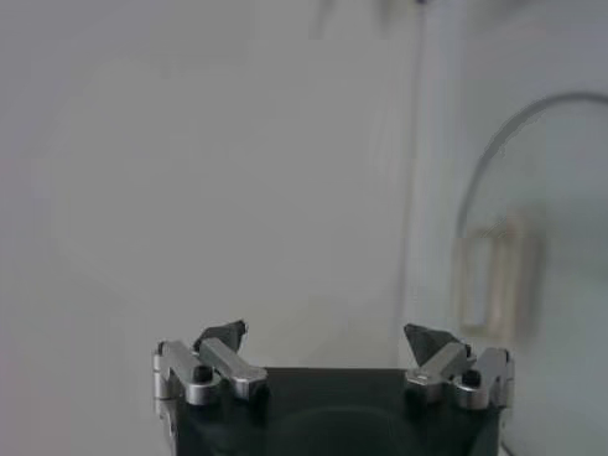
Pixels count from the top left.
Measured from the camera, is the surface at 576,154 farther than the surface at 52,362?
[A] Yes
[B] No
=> [B]
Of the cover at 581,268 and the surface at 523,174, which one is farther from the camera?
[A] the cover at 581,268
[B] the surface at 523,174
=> [B]
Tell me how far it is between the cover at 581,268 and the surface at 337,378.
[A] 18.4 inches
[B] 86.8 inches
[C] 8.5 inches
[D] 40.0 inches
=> [C]
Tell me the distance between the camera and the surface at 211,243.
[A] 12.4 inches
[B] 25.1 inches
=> [B]
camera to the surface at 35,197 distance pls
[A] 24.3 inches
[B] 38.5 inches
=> [A]
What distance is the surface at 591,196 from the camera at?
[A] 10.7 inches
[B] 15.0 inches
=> [A]
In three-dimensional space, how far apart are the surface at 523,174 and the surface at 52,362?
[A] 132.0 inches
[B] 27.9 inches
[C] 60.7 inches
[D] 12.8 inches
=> [B]
